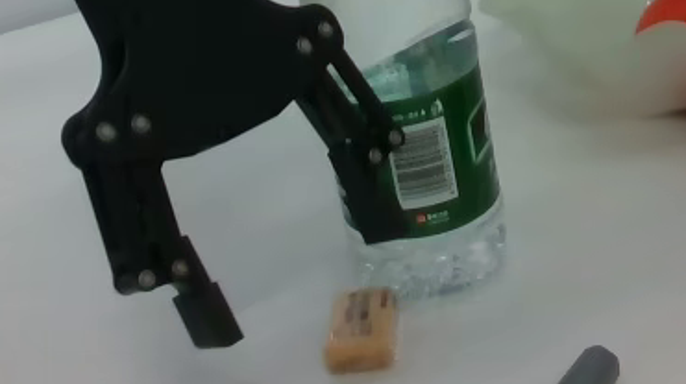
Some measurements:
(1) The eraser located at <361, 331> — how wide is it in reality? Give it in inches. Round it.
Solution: Probably around 1 in.
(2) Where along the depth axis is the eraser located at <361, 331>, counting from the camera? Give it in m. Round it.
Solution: Estimated at 0.37 m.
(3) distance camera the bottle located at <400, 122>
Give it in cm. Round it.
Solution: I'd estimate 38 cm.
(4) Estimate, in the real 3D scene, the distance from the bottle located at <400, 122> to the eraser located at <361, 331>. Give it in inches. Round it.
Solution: About 3 in apart.
